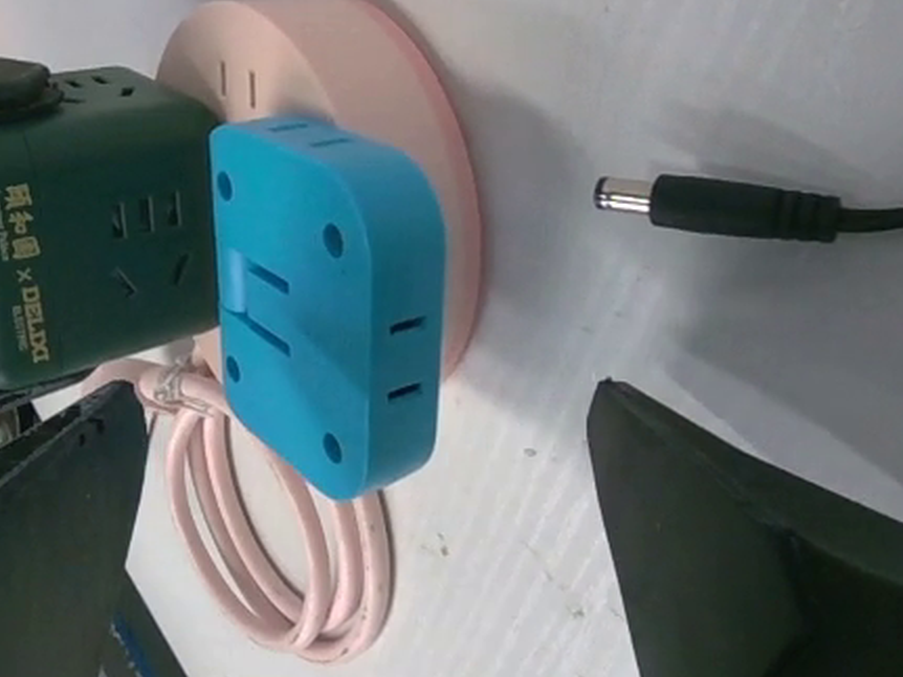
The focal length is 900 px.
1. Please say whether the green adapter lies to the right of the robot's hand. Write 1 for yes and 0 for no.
0
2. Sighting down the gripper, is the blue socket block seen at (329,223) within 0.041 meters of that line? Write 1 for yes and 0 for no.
1
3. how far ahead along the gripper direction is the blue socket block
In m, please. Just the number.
0.020
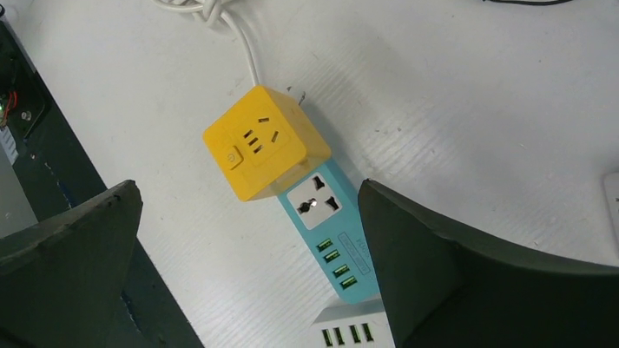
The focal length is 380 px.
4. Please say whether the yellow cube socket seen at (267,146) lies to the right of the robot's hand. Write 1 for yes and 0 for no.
1
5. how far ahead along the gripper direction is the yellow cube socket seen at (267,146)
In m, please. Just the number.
0.072
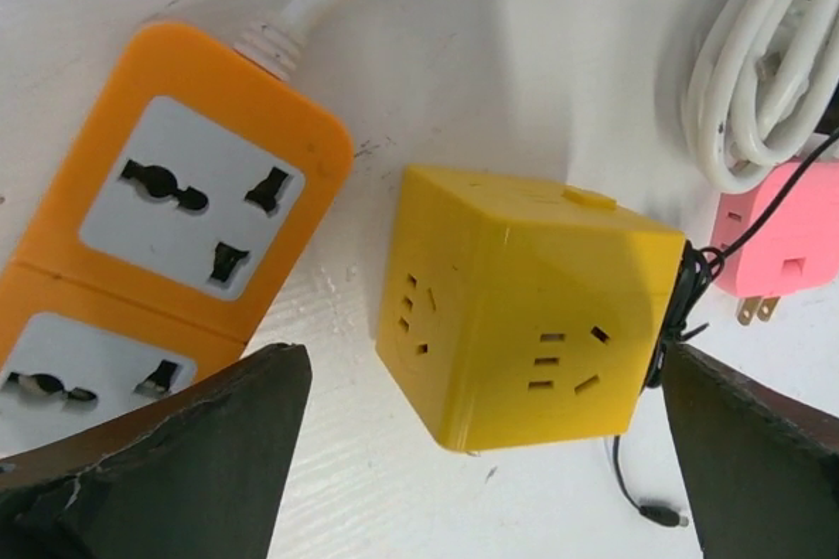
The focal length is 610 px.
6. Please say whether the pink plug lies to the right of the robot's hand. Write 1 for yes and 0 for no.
1
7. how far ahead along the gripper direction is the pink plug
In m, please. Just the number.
0.080
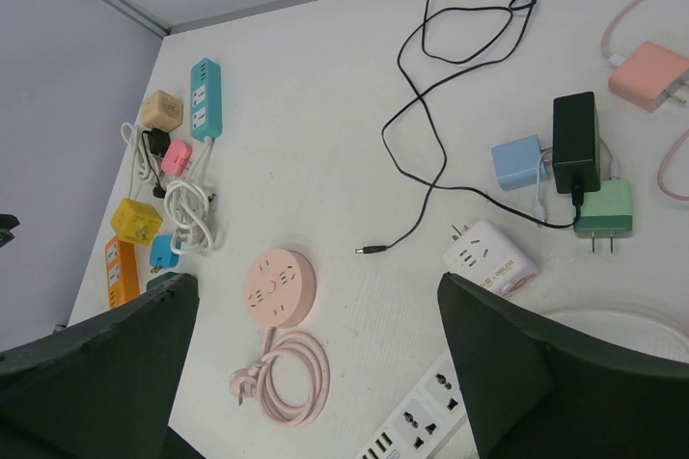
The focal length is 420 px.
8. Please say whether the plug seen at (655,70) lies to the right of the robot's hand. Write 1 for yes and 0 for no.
1
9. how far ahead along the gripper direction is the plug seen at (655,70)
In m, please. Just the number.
0.235
